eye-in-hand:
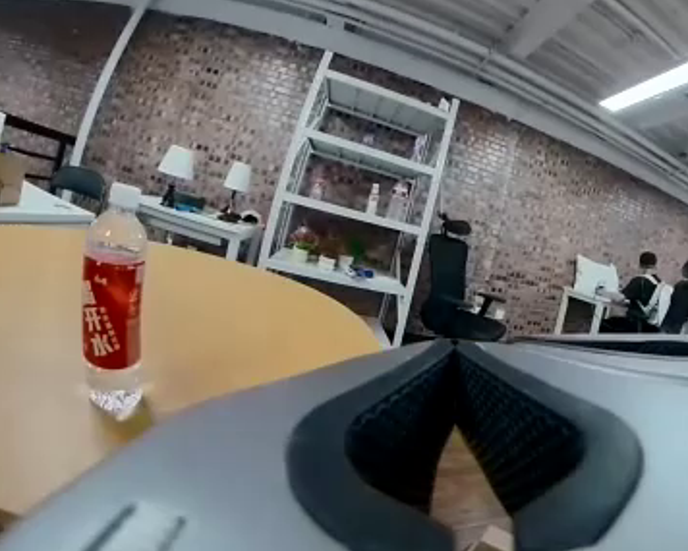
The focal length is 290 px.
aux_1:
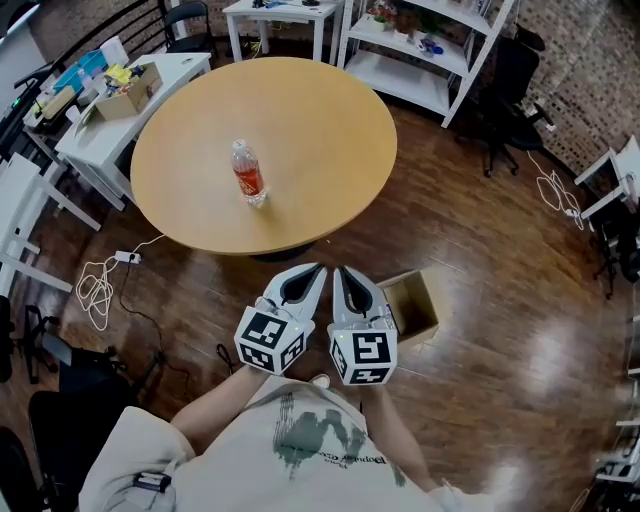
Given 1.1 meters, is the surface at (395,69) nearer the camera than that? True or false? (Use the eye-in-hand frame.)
false
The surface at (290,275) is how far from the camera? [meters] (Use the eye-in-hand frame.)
2.5 meters
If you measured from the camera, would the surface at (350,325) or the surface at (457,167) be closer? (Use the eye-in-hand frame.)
the surface at (350,325)
